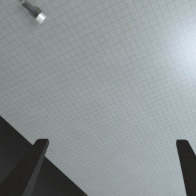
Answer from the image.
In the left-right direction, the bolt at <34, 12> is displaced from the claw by 14.3 centimetres to the left.
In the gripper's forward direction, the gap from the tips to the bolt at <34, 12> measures 26.7 centimetres.
